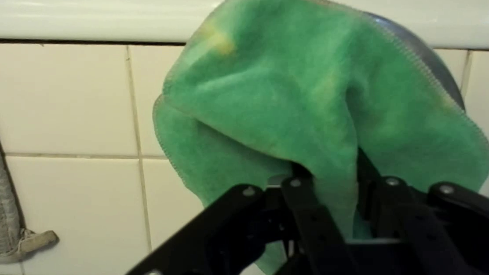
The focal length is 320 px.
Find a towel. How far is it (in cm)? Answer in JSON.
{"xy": [271, 79], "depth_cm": 14.1}
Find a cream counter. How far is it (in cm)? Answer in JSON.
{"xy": [74, 105], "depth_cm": 22.9}
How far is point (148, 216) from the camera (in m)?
0.25
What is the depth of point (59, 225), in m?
0.26
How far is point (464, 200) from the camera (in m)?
0.11
